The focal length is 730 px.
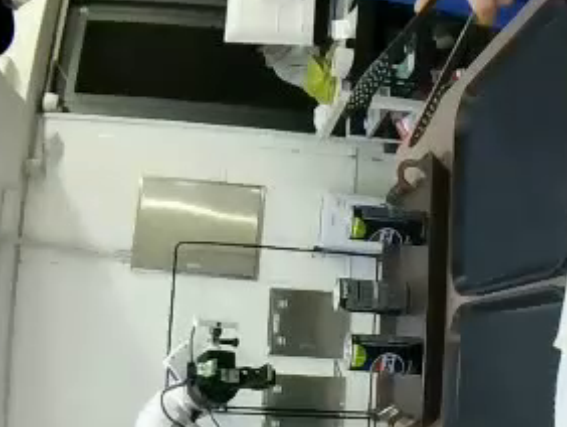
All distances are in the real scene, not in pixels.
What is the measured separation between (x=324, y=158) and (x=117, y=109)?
145.9cm

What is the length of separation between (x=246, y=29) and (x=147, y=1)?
2.405m

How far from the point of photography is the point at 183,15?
4962 mm

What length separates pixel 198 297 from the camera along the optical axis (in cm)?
472.1

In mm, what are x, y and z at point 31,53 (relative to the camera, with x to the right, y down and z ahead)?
(-1707, -1102, 4667)

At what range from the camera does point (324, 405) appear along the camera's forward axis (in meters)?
4.511

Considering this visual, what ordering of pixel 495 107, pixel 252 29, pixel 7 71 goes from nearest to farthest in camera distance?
pixel 495 107
pixel 252 29
pixel 7 71

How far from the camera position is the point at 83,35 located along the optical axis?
5.007 metres

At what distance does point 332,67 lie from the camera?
2980 millimetres

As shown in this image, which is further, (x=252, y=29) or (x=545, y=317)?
(x=252, y=29)

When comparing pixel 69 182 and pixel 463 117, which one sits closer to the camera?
pixel 463 117

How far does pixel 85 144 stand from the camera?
487.6 cm

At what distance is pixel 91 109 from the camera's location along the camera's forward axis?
491.2 centimetres

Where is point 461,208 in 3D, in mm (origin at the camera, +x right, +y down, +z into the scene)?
(213, -8, 860)

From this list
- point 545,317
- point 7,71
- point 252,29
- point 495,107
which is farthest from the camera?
point 7,71

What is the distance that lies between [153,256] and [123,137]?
2.759 ft

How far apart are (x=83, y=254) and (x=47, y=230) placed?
1.018ft

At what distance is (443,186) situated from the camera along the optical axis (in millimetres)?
958

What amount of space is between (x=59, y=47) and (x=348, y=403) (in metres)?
3.200

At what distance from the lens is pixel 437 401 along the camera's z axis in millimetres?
891

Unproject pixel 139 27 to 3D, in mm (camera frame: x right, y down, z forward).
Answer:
(-1027, -1326, 5007)

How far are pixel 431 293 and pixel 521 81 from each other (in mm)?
326

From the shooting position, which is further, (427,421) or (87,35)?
(87,35)
